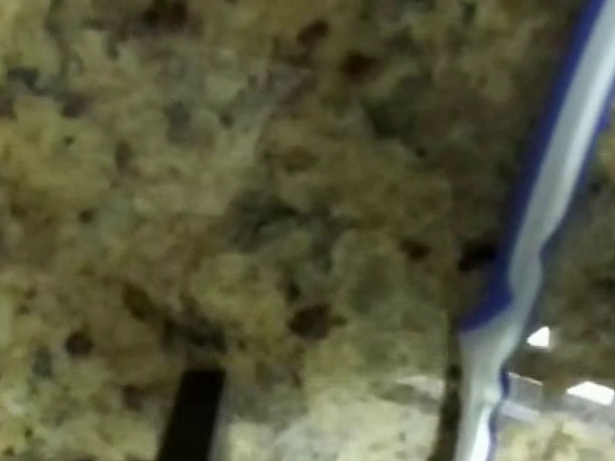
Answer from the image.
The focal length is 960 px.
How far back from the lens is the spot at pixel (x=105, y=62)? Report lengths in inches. It's about 5.7 in away.
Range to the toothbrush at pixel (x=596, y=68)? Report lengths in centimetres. I'd say 13.8 cm.
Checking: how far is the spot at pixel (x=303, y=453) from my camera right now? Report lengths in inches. I'd estimate 6.3 in.
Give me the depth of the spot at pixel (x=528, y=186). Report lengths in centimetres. Roughly 14.5 cm.
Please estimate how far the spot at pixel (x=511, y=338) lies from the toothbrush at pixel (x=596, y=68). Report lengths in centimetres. 4.4 cm
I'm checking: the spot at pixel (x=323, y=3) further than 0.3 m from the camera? No.
